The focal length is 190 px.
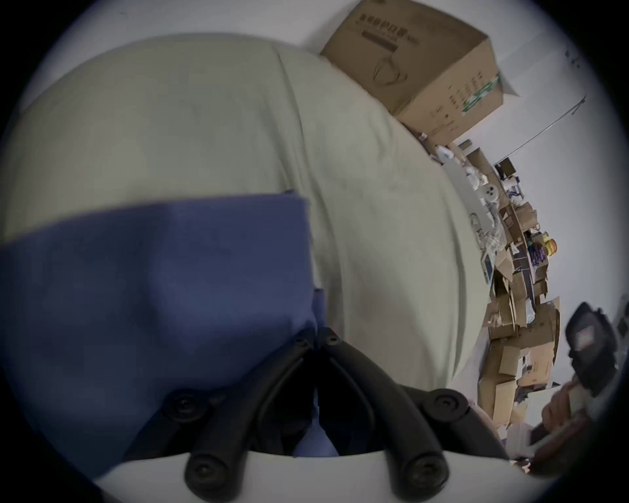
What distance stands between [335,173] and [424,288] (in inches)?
6.61

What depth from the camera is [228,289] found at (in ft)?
0.348

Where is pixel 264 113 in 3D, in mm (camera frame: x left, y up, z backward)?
(58, 159, -170)

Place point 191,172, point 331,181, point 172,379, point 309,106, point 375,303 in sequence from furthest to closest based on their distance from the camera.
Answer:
point 309,106 → point 331,181 → point 375,303 → point 191,172 → point 172,379

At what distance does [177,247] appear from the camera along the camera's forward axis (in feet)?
0.321

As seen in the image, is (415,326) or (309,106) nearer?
(415,326)

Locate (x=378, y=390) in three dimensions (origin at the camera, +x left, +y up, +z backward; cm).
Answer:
(-2.3, -5.0, -5.3)

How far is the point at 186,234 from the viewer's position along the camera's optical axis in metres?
0.103

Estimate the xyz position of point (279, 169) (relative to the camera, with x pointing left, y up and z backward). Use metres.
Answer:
(0.030, 0.073, -0.150)

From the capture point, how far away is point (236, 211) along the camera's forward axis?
12.0 cm

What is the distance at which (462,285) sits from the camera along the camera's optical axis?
26.4 cm

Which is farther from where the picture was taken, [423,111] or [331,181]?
[423,111]

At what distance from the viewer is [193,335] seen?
0.292 feet

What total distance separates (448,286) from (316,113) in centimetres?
32.2

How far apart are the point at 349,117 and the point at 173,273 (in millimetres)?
339

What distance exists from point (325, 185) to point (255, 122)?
10.4 cm

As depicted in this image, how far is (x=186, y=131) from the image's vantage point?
0.388 ft

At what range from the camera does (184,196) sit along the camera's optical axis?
0.104 metres

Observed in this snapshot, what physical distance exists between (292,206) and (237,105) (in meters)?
0.151

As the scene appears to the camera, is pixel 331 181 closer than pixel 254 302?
No

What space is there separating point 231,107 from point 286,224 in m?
0.160

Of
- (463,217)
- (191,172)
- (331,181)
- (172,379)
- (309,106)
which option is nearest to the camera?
(172,379)

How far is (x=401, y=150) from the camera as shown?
32.8 cm
